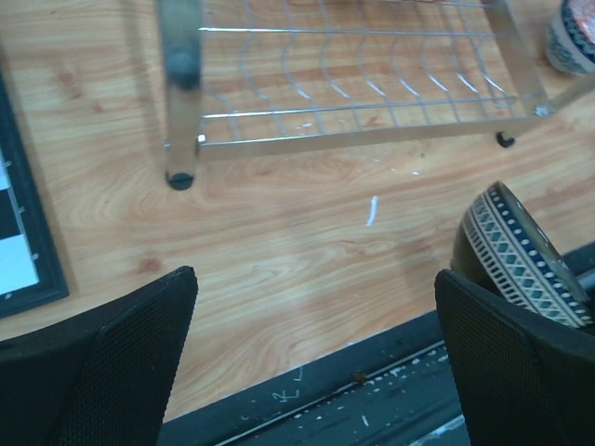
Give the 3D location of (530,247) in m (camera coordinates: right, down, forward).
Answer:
(0.136, 0.014, 0.226)

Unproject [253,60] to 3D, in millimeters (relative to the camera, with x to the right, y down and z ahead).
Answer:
(-43, -161, 401)

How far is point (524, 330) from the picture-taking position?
0.086 metres

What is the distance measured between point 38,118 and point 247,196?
0.176 m

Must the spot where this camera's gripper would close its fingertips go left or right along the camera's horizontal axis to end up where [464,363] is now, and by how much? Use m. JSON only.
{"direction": "right", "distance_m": 0.044}

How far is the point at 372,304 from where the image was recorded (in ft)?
1.198

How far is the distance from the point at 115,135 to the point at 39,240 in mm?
106

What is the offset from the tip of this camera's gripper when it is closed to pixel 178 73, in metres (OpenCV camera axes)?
(-0.068, -0.097, 0.062)

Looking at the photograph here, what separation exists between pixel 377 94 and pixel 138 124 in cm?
24.7

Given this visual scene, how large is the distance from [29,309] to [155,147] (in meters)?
0.155

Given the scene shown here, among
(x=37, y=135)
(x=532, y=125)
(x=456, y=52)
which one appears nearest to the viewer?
(x=37, y=135)

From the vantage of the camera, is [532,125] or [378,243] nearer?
[378,243]

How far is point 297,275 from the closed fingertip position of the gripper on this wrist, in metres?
0.205

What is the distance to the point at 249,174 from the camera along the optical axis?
36.6cm

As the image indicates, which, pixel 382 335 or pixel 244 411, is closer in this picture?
pixel 244 411

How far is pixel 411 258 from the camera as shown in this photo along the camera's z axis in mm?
391

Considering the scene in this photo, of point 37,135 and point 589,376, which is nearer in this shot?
point 589,376

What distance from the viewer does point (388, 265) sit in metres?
0.381

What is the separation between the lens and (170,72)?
20.9 centimetres

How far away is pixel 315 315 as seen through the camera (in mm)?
347

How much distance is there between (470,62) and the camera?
0.495m

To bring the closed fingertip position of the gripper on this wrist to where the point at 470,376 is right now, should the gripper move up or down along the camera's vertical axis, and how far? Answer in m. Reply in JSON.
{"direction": "down", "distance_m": 0.025}

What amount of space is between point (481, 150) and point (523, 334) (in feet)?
1.388

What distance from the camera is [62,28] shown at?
35.3 centimetres

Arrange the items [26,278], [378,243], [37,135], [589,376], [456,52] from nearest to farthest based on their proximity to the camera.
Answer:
1. [589,376]
2. [26,278]
3. [37,135]
4. [378,243]
5. [456,52]

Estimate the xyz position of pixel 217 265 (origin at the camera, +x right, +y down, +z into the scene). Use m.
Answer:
(-0.066, 0.035, 0.334)

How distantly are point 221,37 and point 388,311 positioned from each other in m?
0.309
